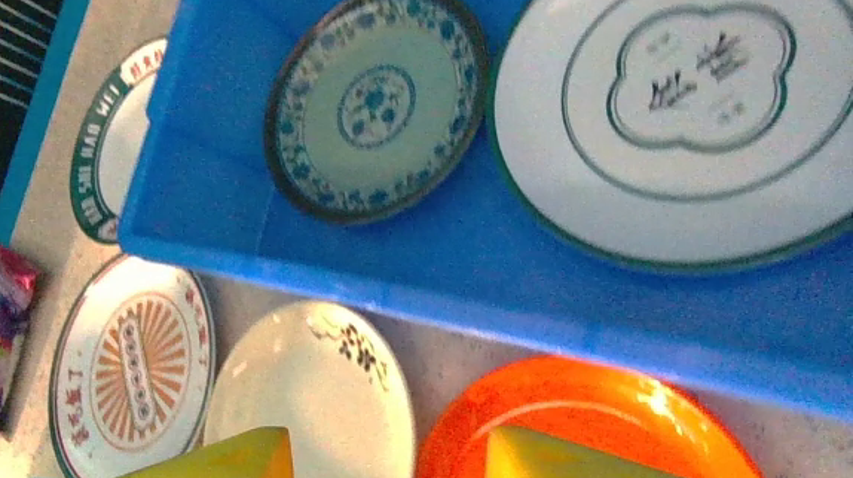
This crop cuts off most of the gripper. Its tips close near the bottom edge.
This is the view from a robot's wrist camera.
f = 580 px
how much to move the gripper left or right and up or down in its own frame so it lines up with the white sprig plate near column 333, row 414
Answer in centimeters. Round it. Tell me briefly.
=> You'd move 3 cm to the left and 16 cm down.
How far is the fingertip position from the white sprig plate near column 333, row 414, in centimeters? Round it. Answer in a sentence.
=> The separation between the fingertips and the white sprig plate near column 333, row 414 measures 24 cm.
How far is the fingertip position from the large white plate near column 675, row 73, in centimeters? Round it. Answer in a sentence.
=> The separation between the fingertips and the large white plate near column 675, row 73 measures 24 cm.
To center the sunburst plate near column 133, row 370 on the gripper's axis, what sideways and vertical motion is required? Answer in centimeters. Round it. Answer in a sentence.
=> Move the gripper 18 cm to the left and 20 cm down.
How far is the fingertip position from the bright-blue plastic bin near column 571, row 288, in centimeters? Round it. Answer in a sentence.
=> The separation between the fingertips and the bright-blue plastic bin near column 571, row 288 measures 20 cm.
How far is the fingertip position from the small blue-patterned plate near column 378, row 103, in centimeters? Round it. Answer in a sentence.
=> The separation between the fingertips and the small blue-patterned plate near column 378, row 103 measures 28 cm.
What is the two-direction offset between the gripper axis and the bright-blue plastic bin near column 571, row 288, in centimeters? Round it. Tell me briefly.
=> You'd move 9 cm to the right and 7 cm down.
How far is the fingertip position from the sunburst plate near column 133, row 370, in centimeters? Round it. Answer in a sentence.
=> The separation between the fingertips and the sunburst plate near column 133, row 370 measures 38 cm.
